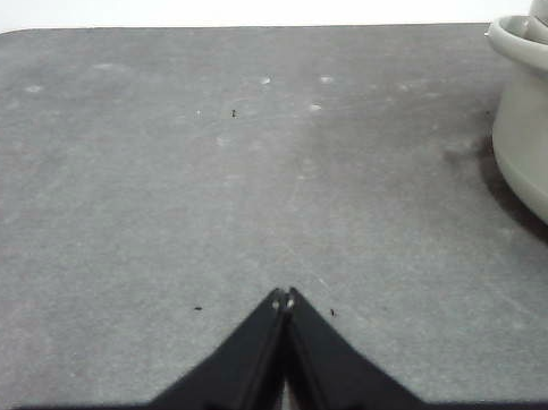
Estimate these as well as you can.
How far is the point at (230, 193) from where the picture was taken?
~36.8 centimetres
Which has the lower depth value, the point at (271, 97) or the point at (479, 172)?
the point at (479, 172)
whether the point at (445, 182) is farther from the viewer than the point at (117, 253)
yep
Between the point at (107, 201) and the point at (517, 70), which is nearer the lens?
the point at (517, 70)
